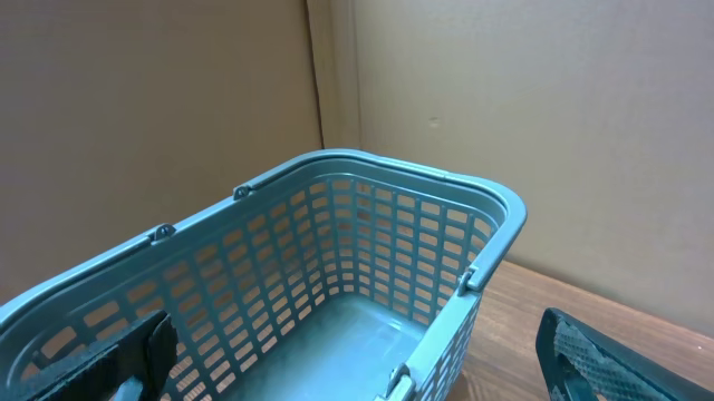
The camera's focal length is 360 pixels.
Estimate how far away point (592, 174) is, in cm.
55.6
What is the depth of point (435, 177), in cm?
43.2
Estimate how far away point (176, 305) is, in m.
0.387
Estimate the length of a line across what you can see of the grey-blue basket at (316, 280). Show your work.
Real size ~ 36.0 cm
Edges: (58, 275), (490, 275)
Apparent size = 490 - 58 = 432 px
